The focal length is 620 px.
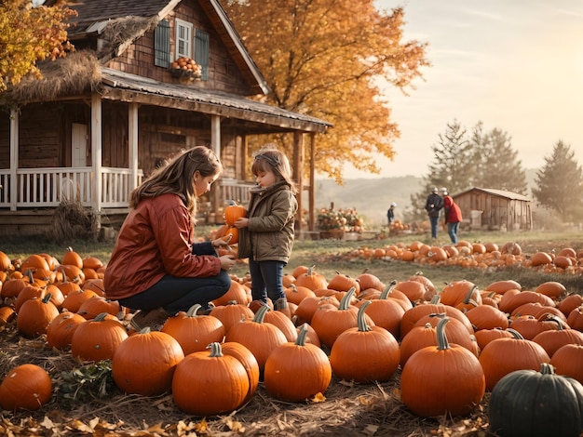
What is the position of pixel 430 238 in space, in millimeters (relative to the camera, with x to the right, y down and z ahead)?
(3781, 544, 16703)

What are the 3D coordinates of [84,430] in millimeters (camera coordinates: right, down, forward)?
(-949, 975, 2816)

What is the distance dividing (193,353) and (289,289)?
224 cm

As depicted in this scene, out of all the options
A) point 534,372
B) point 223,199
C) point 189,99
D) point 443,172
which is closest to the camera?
point 534,372

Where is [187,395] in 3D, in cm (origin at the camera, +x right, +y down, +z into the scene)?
(-52, 90, 310)

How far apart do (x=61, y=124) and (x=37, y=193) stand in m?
1.85

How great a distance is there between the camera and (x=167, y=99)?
13.1 meters

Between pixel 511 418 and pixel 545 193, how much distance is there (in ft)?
155

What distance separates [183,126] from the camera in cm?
1755

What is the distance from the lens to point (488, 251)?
1141 centimetres

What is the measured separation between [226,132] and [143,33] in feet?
15.6

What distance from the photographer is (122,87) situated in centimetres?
1208

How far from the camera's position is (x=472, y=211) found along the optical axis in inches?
941

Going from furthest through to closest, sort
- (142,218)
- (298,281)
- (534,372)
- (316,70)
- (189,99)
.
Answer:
(316,70), (189,99), (298,281), (142,218), (534,372)

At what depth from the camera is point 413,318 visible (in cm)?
434

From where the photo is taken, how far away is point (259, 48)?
73.6 ft

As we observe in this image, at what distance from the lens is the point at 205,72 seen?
17531 millimetres

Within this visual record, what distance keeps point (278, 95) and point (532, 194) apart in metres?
32.4

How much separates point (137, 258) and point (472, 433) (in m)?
2.24

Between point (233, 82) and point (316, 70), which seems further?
point (316, 70)

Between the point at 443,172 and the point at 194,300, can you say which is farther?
the point at 443,172

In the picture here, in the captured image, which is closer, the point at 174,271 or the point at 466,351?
the point at 466,351

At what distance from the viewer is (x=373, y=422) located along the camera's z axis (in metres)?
3.01
